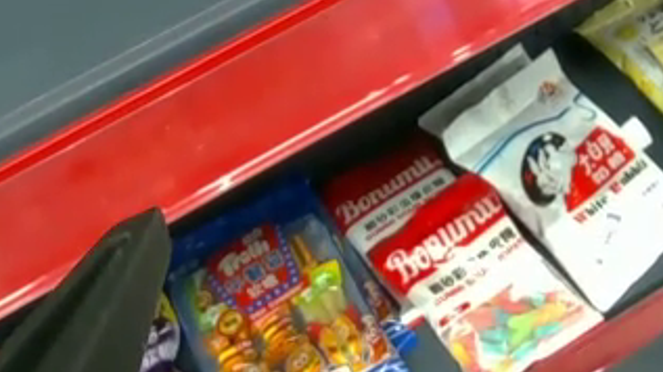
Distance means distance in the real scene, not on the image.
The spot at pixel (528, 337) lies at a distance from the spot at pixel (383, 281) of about 13.1 centimetres.
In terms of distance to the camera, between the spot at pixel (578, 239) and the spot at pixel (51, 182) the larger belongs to the spot at pixel (578, 239).
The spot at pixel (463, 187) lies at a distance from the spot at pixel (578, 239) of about 10.9 centimetres.
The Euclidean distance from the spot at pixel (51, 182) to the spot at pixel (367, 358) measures 37.8 centimetres.
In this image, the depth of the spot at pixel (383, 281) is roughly 58.2 centimetres.
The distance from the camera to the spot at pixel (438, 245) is 57.2 centimetres.
